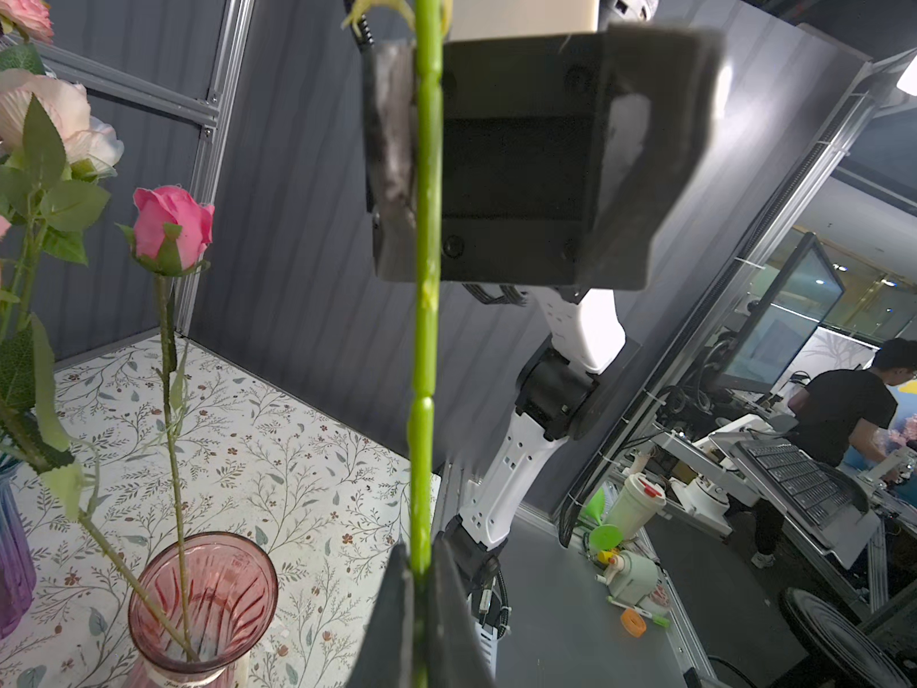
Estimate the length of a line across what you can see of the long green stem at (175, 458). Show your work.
True size ~ 26.8 cm
Endpoints: (161, 276), (190, 641)
Size in pixels = sqrt((190 - 161)**2 + (641 - 276)**2) = 366 px
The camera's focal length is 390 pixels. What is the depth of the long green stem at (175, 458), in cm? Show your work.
Distance = focal length * true size / size in pixels = 390 * 26.8 / 366 = 28.6 cm
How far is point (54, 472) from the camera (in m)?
0.191
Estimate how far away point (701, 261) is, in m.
0.697
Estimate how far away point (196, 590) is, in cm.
31.9
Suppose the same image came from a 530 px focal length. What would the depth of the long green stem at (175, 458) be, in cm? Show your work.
Distance = focal length * true size / size in pixels = 530 * 26.8 / 366 = 38.8 cm
